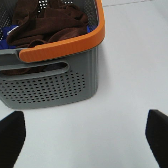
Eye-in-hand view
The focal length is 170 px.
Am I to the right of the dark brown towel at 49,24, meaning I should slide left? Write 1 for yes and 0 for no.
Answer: 1
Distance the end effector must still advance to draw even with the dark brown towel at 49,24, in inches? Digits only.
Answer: 13.5
